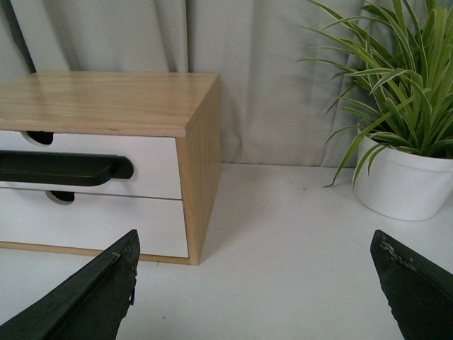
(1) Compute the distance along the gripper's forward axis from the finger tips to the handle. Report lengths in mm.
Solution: Depth-wise, along the approach, the handle lies in front of the fingers by 186 millimeters.
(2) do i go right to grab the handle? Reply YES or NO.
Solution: NO
